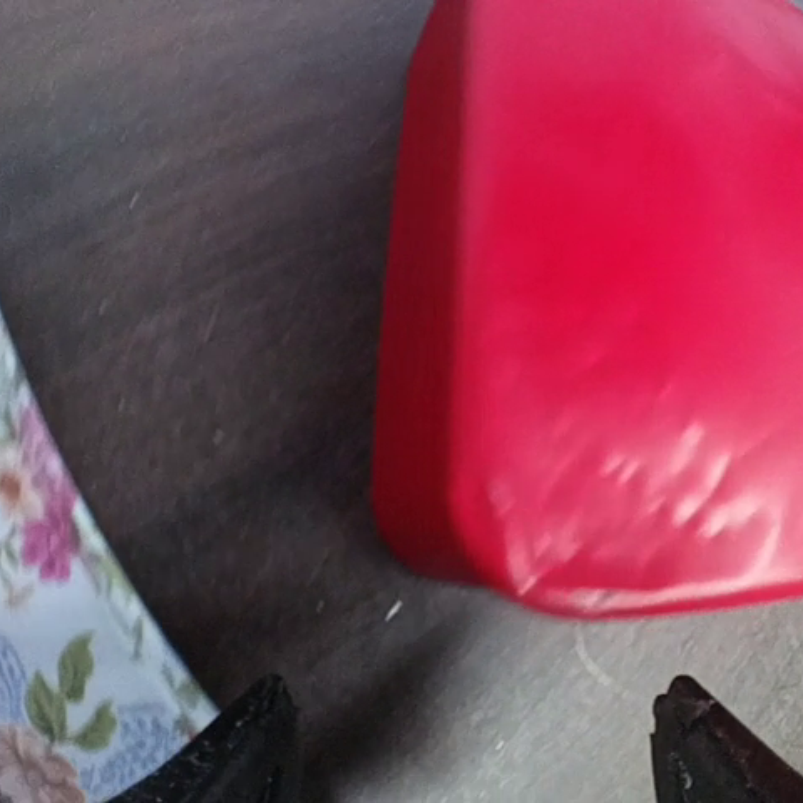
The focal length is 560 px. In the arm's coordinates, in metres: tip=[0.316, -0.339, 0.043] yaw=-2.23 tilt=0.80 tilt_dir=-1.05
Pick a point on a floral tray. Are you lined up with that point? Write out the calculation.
Floral tray: at (57, 693)
Where the gripper would land if lowered vertically: (426, 680)
Offset right in the image ≈ -0.084 m
Offset up in the image ≈ -0.007 m
Image right, in the arm's axes = (cos(yaw), sin(yaw)) = (cos(-2.23), sin(-2.23)) = (-0.612, -0.790)
Image up, in the arm's axes = (-sin(yaw), cos(yaw)) = (0.790, -0.612)
Move = offset right · image right + offset up · image up = -0.084 · (-0.612, -0.790) + (-0.007) · (0.790, -0.612) = (0.046, 0.071) m
Target = tip + move = (0.316, -0.339) + (0.046, 0.071) = (0.362, -0.268) m
Distance to move = √(0.046² + 0.071²) = 0.085 m
Lined up (within 0.02 m)? 0.085 ≥ 0.02, so no
